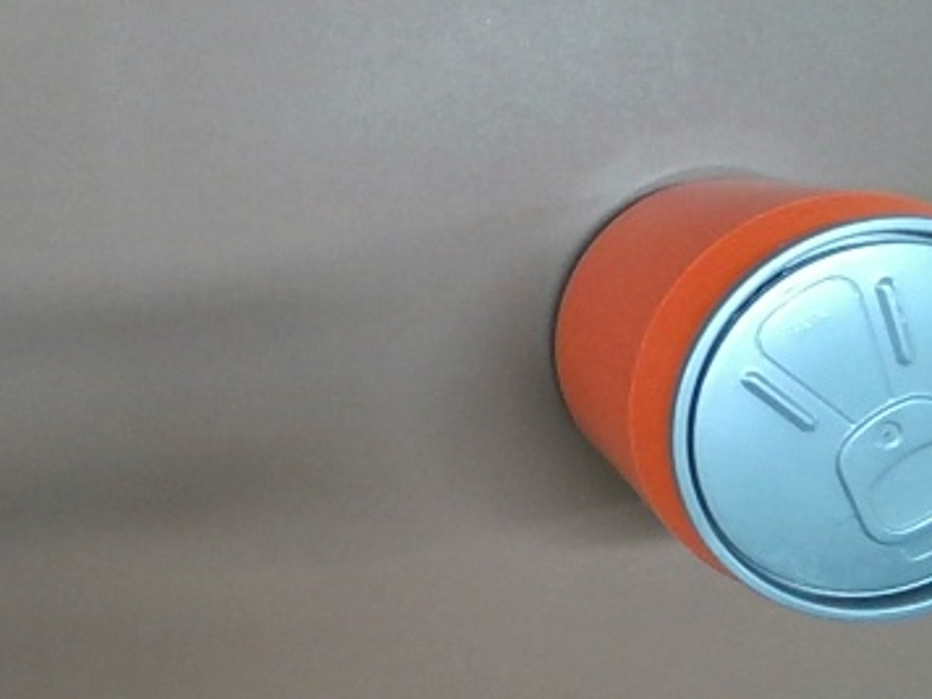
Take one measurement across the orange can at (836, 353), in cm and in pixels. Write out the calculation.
True span ≈ 16.2 cm
Edge pixels: (722, 570), (918, 200)
Span in pixels = √((918 − 722)² + (570 − 200)²) = 419 px
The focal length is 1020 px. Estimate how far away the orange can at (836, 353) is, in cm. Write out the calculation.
Distance = focal length × true span / span in pixels = 1020 × 16.2 / 419 = 39.4 cm
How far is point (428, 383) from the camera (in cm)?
60.6
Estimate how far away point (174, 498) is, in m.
0.62
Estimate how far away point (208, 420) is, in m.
0.61
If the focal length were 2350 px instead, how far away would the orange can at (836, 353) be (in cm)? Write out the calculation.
Distance = focal length × true span / span in pixels = 2350 × 16.2 / 419 = 90.9 cm
